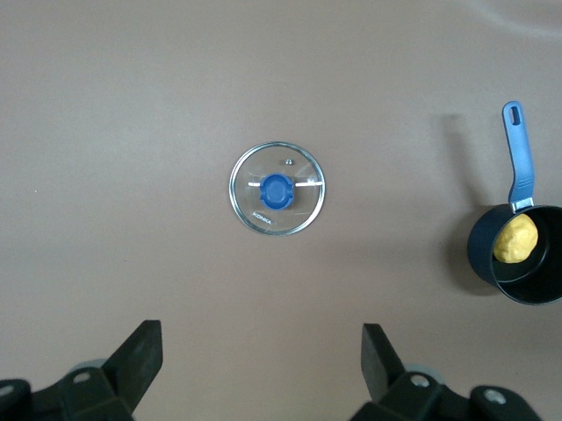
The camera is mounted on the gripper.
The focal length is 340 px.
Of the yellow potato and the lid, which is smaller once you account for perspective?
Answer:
yellow potato
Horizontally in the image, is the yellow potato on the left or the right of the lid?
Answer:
right
